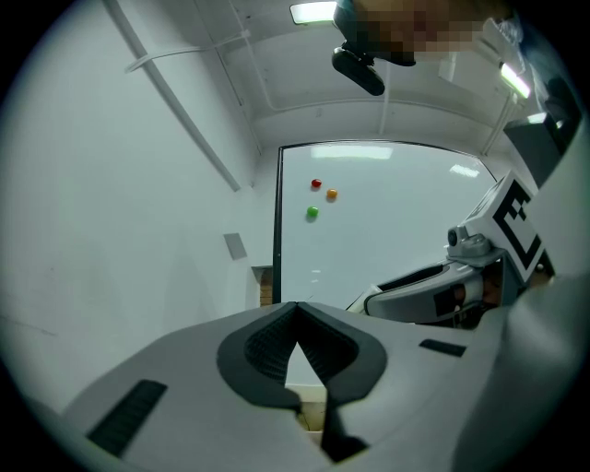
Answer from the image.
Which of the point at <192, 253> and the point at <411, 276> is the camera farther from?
the point at <192, 253>
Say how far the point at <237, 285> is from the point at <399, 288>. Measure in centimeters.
107.4 cm
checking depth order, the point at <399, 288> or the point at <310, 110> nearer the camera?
the point at <399, 288>
